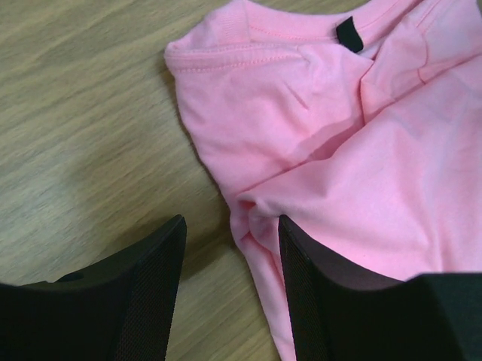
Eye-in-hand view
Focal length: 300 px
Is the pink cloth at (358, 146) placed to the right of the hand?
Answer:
yep
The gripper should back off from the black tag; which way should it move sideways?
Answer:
left
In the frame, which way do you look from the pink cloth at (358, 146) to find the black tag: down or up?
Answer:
up
